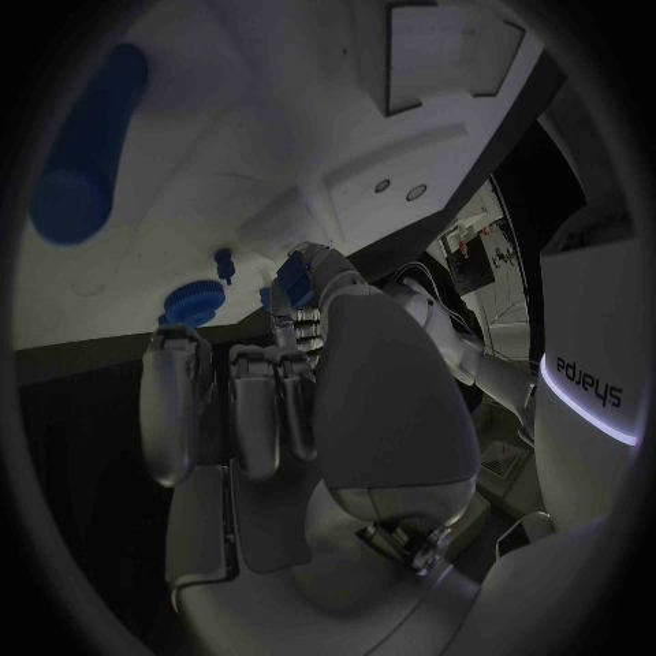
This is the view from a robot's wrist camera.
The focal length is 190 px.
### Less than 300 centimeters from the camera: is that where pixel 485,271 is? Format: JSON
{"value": true}

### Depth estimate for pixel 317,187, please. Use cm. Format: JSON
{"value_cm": 11.0}

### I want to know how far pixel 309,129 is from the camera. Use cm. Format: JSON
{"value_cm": 6.8}

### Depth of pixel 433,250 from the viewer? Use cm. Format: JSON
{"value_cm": 133.6}

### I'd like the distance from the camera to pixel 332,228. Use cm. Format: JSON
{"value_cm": 17.0}

